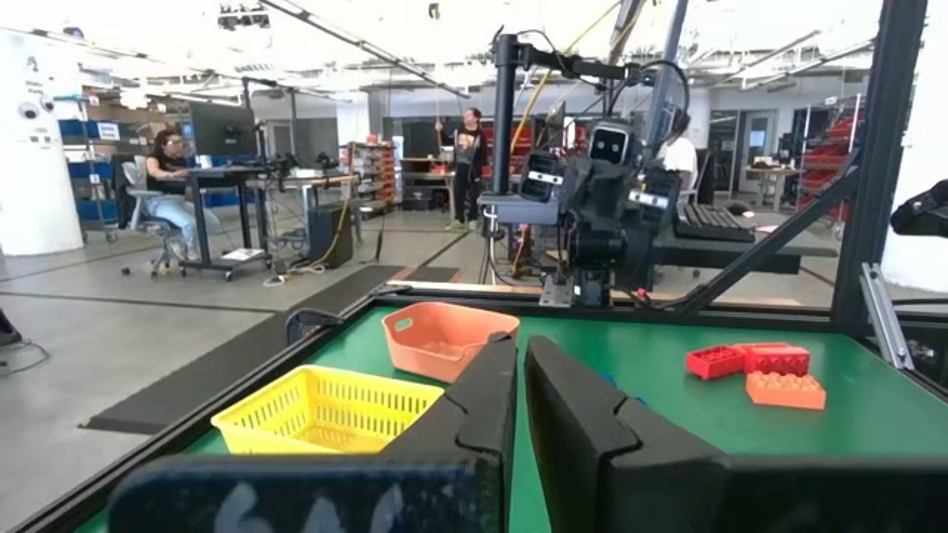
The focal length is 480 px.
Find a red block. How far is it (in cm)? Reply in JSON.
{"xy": [716, 361], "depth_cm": 57.8}
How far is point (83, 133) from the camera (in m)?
4.777
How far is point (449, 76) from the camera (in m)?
5.299
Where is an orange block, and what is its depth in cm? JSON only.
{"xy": [788, 391], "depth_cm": 51.0}
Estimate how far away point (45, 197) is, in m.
4.610
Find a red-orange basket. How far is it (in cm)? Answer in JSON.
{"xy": [439, 332], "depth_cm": 65.8}
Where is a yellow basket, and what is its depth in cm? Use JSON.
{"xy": [328, 412], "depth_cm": 46.7}
